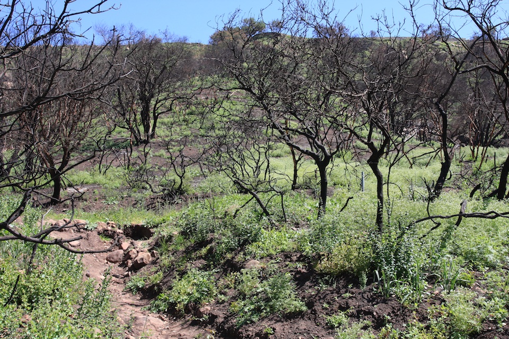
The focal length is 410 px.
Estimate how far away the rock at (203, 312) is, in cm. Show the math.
Endpoints: (195, 315), (211, 307)
Real span ≈ 23.2 cm
Span in pixels = √((211 - 195)² + (315 - 307)²) = 18 px
Depth = focal length · real span / span in pixels = 410 · 23.2 / 18 = 528.4 cm
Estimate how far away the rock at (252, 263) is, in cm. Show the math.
Endpoints: (243, 266), (260, 265)
Real span ≈ 24.2 cm
Span in pixels = √((260 - 243)² + (266 - 265)²) = 17 px
Depth = focal length · real span / span in pixels = 410 · 24.2 / 17 = 583.6 cm
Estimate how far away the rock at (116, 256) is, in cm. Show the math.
Endpoints: (106, 256), (124, 256)
Real span ≈ 32.1 cm
Span in pixels = 124 - 106 = 18 px
Depth = focal length · real span / span in pixels = 410 · 32.1 / 18 = 731.2 cm
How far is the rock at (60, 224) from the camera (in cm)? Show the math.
Endpoints: (54, 225), (68, 219)
Real span ≈ 29.4 cm
Span in pixels = √((68 - 54)² + (225 - 219)²) = 15 px
Depth = focal length · real span / span in pixels = 410 · 29.4 / 15 = 803.6 cm
